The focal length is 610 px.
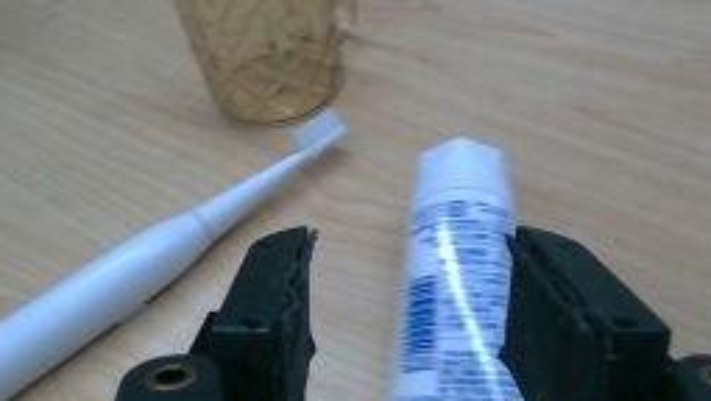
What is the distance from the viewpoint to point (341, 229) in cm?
25.6

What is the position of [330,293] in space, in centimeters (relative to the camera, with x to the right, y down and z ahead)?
(-1.0, 3.6, 23.3)

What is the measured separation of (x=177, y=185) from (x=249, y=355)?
233 mm

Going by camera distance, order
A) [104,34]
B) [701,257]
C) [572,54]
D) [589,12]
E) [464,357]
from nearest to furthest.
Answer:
[464,357], [701,257], [572,54], [589,12], [104,34]

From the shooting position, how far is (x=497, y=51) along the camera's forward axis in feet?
1.091

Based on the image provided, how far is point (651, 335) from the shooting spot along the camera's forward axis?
0.068 meters

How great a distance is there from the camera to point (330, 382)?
207 mm

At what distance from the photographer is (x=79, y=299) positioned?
224 millimetres

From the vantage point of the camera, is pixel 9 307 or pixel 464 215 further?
pixel 9 307

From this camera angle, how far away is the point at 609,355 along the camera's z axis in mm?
68

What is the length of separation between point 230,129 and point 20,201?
10.8 centimetres

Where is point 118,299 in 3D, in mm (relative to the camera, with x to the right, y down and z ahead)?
(-91, 38, 230)

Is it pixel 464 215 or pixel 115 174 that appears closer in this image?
pixel 464 215

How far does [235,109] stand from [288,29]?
5.1 centimetres

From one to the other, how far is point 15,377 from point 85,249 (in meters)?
0.069

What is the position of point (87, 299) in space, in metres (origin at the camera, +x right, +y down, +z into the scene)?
(-0.100, 0.037, 0.225)

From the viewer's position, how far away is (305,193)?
10.81 inches

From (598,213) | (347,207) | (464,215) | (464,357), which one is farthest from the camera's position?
(347,207)

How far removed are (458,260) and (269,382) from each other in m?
0.129

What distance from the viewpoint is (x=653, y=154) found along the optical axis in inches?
10.36

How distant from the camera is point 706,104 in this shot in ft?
0.923

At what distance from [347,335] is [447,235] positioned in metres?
0.054
